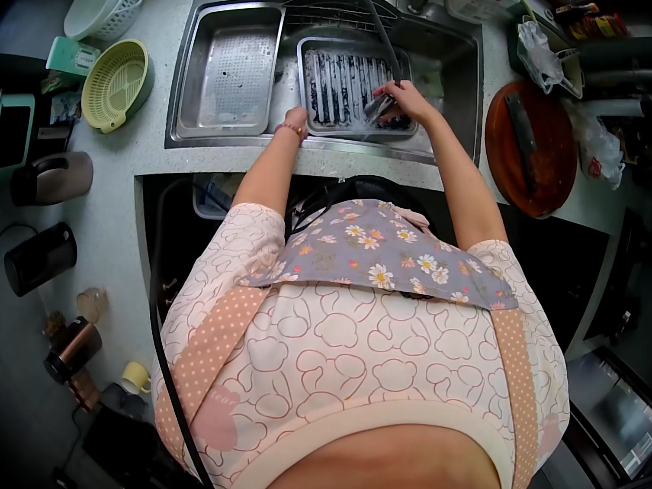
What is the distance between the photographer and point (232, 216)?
31.9 cm

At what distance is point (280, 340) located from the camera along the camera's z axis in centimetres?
16.9

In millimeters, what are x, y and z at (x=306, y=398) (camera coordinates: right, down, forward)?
(-13, 98, 149)

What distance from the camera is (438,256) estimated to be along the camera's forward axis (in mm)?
223

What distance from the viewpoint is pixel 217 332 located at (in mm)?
162

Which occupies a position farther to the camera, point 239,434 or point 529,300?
point 529,300

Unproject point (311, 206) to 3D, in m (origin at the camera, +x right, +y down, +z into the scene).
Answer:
(-0.025, -0.066, 0.462)

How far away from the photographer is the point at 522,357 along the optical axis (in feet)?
0.54

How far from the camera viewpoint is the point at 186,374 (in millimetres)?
139

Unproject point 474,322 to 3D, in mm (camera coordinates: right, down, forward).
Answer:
(122, 64, 188)

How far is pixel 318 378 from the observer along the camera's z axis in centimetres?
15.9

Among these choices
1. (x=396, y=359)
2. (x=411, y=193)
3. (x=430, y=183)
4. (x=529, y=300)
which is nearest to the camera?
(x=396, y=359)

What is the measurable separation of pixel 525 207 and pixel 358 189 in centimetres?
50.4

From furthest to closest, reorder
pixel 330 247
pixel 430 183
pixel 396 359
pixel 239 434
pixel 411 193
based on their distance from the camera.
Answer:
pixel 430 183 > pixel 411 193 > pixel 330 247 > pixel 396 359 > pixel 239 434

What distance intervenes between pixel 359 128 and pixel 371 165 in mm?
179

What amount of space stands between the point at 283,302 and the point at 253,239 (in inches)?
4.52

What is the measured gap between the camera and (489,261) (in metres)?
0.29

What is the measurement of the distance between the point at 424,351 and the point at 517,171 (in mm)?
627

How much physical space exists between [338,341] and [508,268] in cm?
23.9

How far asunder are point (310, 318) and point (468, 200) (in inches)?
11.85

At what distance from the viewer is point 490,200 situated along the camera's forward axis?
1.122 feet

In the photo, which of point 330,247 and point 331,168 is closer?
point 330,247
